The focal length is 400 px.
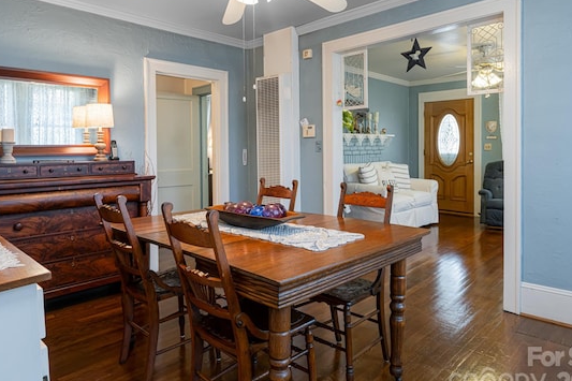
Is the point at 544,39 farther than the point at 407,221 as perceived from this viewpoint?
No

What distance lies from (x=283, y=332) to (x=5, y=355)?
0.80m

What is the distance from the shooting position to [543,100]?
2.63 m

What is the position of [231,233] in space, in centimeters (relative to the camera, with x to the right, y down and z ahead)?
(-27, 22, 203)

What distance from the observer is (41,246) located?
2905 mm

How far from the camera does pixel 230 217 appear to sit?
2174mm

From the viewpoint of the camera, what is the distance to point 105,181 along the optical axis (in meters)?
3.17

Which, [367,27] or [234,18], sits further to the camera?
[367,27]

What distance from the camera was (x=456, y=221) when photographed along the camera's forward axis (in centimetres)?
657

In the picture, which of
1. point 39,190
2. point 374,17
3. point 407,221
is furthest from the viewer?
point 407,221

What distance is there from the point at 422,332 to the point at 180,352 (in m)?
1.49

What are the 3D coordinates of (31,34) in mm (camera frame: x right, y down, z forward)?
(-2014, -1234, 3194)

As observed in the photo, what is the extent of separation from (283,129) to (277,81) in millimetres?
511

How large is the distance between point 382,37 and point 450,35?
67.3 inches

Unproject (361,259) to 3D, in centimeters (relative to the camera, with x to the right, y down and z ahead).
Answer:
(30, 28, 161)

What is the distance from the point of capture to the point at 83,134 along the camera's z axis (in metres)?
3.48

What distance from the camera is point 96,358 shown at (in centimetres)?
231

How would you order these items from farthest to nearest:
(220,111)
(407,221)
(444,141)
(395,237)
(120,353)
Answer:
(444,141), (407,221), (220,111), (120,353), (395,237)

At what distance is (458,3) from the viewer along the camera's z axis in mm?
3004

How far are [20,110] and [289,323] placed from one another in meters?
2.95

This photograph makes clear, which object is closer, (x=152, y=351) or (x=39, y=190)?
(x=152, y=351)

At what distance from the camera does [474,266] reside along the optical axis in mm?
3950

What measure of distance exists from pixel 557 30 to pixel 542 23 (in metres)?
0.11
